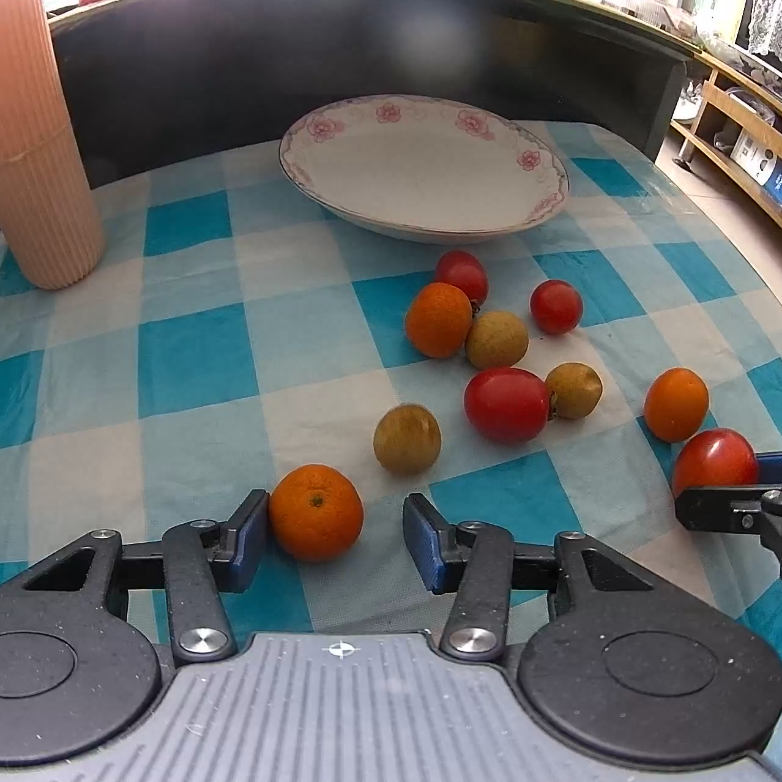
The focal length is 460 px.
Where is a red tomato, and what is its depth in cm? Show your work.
Location: (506, 402)
Edge pixels: (506, 367), (506, 443)
Span in the image = 443 - 367 = 76 px
True span ≈ 3.0 cm
Depth = focal length · true span / span in the image = 460 · 3.0 / 76 = 18.2 cm
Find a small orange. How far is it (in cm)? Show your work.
Location: (316, 506)
Edge pixels: (294, 469), (336, 555)
Span in the image = √((336 - 294)² + (555 - 469)²) = 96 px
True span ≈ 3.2 cm
Depth = focal length · true span / span in the image = 460 · 3.2 / 96 = 15.3 cm
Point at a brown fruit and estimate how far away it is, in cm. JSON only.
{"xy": [496, 341], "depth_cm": 18.8}
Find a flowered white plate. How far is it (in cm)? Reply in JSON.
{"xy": [428, 170], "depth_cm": 28.3}
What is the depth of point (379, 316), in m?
0.22
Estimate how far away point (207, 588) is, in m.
0.08
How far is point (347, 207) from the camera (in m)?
0.25
